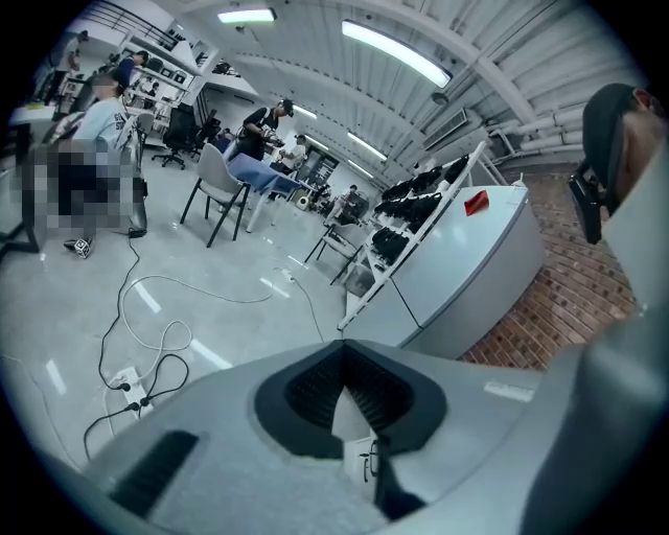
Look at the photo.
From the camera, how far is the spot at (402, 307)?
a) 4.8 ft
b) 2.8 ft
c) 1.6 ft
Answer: b
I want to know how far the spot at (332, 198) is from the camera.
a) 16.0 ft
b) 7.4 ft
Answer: a
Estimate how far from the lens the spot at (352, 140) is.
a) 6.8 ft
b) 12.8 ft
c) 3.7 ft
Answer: b
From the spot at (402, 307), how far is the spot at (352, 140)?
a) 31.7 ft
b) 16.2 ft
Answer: b
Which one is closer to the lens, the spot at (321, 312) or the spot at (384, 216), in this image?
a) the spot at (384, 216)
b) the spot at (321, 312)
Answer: b
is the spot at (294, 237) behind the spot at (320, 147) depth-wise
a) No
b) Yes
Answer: a
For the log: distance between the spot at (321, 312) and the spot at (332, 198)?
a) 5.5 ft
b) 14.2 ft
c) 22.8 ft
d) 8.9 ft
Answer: b
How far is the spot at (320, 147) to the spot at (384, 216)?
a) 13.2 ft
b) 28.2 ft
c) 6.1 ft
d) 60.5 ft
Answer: a
